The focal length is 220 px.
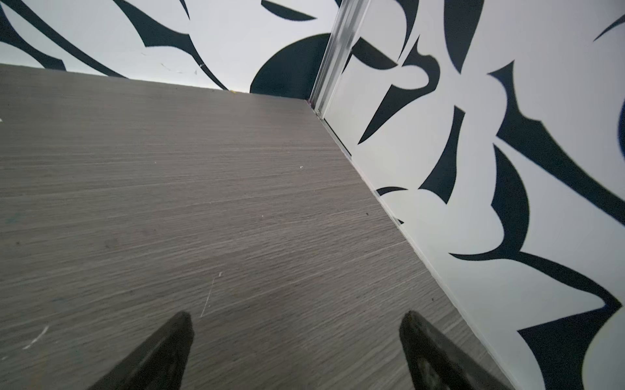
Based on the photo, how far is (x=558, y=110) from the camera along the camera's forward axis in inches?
8.08

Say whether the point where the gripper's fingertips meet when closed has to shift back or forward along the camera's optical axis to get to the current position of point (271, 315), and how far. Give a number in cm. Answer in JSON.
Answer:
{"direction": "forward", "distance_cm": 8.3}

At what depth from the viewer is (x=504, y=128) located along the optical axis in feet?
0.78

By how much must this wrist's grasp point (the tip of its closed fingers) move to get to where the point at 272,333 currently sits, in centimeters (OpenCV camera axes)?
(-1.9, 4.8, 7.5)

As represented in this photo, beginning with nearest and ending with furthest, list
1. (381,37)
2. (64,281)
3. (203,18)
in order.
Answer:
1. (64,281)
2. (203,18)
3. (381,37)

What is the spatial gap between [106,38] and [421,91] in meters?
0.45

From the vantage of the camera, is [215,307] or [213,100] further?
[213,100]

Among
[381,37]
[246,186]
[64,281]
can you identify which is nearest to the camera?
[64,281]

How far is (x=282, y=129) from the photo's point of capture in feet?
1.17

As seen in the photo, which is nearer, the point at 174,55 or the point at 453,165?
the point at 453,165

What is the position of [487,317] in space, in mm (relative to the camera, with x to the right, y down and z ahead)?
(232, 138, 268)

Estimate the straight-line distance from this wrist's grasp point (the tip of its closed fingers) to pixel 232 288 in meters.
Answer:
0.10

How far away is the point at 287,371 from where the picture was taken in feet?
0.51

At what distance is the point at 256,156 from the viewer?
0.30m

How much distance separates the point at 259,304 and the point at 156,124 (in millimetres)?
242

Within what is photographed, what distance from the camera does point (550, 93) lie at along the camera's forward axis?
20.8cm

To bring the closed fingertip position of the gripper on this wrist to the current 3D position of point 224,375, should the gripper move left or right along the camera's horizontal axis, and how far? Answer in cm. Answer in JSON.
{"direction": "left", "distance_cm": 4.8}

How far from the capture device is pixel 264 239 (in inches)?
8.64

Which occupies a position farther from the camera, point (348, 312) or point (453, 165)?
point (453, 165)

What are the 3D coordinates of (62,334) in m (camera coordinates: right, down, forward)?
(-0.144, 0.079, 0.133)

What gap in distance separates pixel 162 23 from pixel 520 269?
0.54 m

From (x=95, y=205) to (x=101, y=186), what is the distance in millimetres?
21

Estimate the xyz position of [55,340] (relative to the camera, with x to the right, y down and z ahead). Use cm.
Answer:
(-14.5, 8.0, 13.0)

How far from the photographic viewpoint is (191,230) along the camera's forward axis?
20.1 centimetres

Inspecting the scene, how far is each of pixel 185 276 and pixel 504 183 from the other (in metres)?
0.33

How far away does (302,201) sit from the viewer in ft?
0.89

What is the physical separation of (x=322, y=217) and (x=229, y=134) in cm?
17.1
